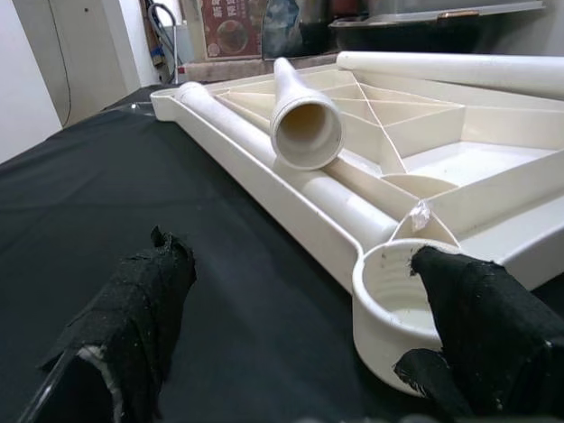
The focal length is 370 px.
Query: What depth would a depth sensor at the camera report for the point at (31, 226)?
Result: 278 millimetres.
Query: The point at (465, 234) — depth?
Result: 209 millimetres.
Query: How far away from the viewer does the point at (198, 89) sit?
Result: 479 millimetres.
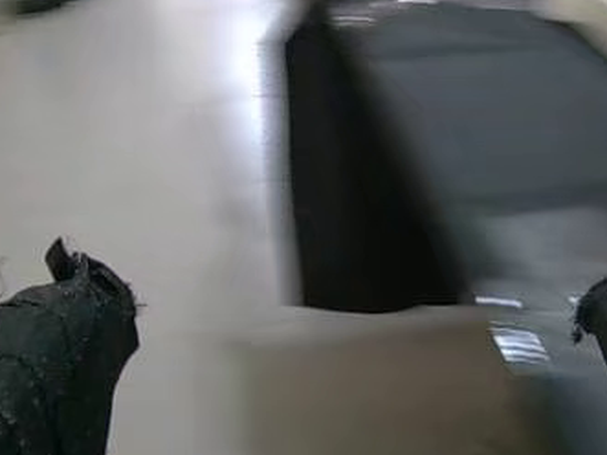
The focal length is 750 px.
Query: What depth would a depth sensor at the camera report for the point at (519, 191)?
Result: 385 millimetres.
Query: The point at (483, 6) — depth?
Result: 634 millimetres.
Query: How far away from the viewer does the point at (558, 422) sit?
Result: 253 millimetres.
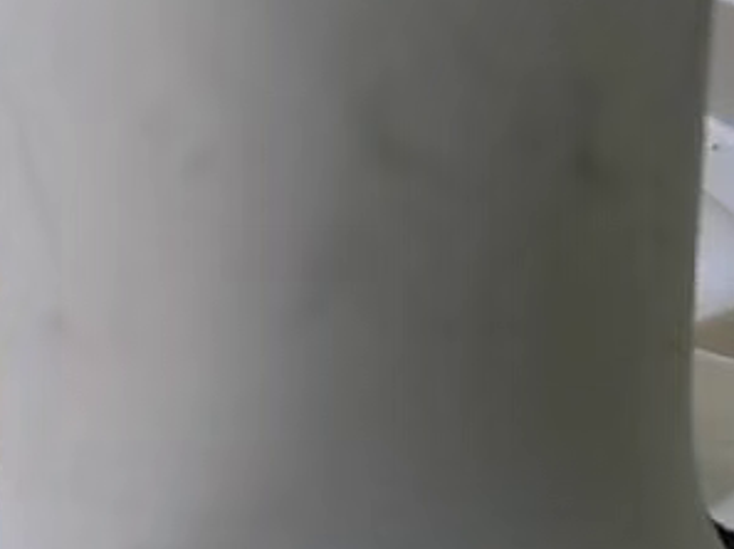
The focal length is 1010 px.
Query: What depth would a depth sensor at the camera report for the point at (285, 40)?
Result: 57 millimetres.
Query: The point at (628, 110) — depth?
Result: 62 millimetres.
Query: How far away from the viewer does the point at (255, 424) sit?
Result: 58 millimetres.
